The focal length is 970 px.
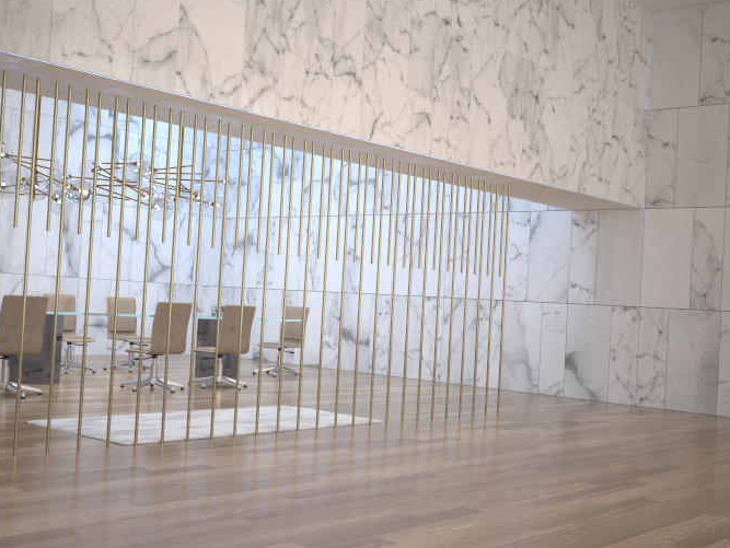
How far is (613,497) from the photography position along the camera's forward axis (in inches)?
240

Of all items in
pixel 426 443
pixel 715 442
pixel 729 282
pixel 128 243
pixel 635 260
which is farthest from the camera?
pixel 128 243

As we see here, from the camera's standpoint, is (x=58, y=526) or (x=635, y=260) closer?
(x=58, y=526)

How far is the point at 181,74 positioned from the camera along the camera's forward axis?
22.1 ft

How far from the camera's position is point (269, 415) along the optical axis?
892 centimetres

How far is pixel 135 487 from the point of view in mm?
5406

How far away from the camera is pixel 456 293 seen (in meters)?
14.3

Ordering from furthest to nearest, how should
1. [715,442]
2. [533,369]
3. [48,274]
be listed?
[48,274] → [533,369] → [715,442]

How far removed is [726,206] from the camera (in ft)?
39.1

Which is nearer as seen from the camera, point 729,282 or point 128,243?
point 729,282

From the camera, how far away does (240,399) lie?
33.8 feet

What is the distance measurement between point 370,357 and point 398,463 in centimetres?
843

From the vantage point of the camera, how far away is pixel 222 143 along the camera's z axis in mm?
17634

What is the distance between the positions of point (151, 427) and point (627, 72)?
24.8ft

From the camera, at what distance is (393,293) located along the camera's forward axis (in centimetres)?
909

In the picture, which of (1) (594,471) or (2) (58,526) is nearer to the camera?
(2) (58,526)

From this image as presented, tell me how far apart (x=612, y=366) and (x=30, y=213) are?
28.2ft

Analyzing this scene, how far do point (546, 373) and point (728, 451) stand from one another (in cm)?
471

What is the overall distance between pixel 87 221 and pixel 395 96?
8.35m

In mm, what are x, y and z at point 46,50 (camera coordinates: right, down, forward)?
(-1978, -1388, 5917)

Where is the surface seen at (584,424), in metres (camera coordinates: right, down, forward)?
(2.22, 1.53, 9.99)

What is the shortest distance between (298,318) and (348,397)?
2342mm

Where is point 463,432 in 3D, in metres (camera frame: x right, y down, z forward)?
(0.88, 1.42, 8.76)
